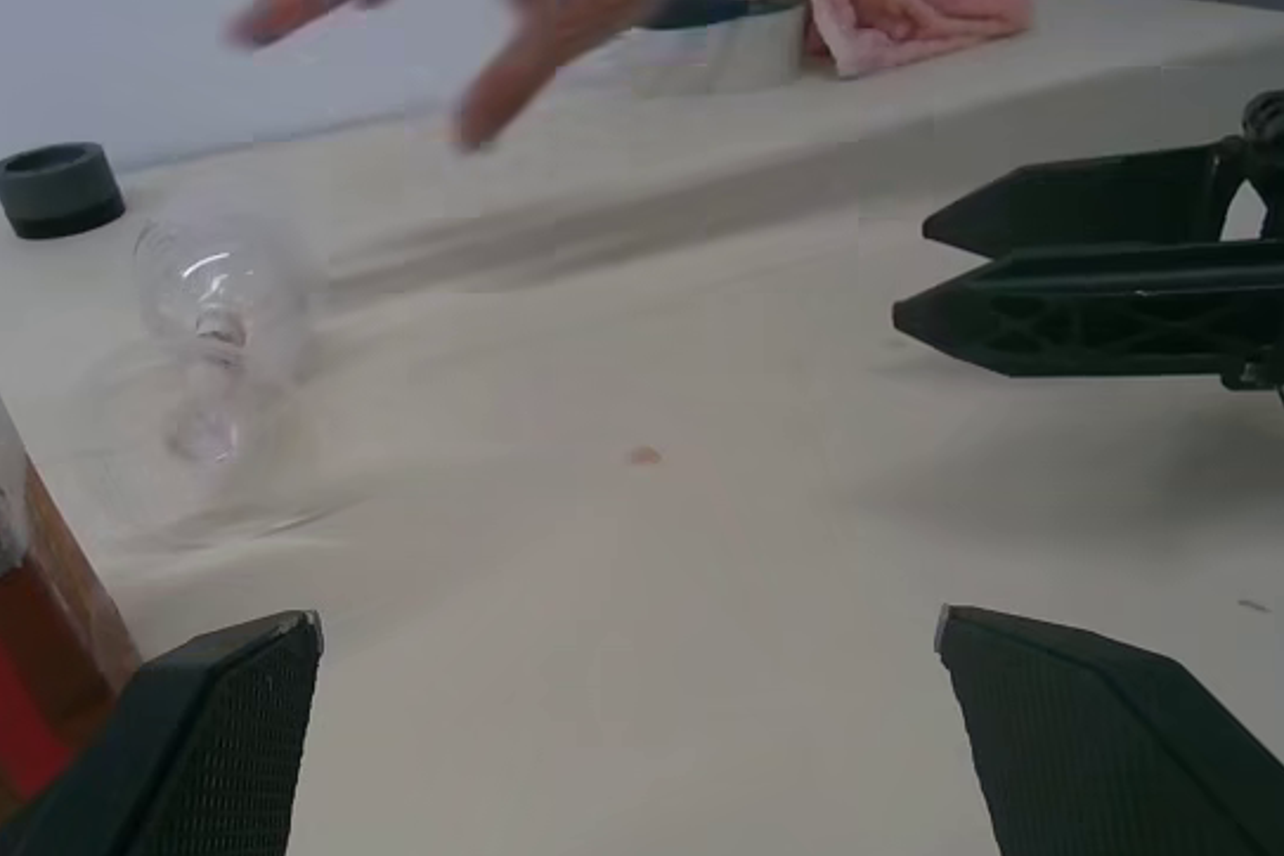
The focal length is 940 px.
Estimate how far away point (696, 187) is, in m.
0.479
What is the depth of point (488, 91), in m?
0.362
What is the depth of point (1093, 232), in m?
0.256
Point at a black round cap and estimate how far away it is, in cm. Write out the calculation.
Position in the image: (60, 190)
Edge pixels: (2, 209), (112, 172)
Size in the image = sqrt((112 - 2)^2 + (209 - 172)^2) = 116 px
Physical size: about 6.3 cm
Distance = focal length * physical size / size in the image = 940 * 6.3 / 116 = 51.1 cm
